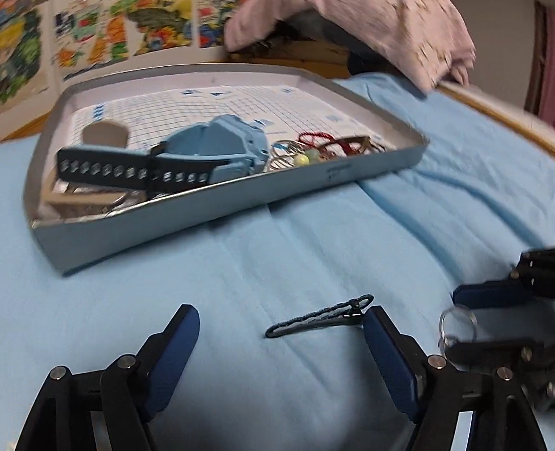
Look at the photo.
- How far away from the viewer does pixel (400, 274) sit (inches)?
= 5.4
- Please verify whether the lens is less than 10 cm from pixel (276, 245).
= No.
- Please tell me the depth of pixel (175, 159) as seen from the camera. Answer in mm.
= 107
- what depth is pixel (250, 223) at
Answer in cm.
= 15.6
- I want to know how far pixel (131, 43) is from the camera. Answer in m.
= 0.659
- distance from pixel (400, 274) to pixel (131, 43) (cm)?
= 104.9
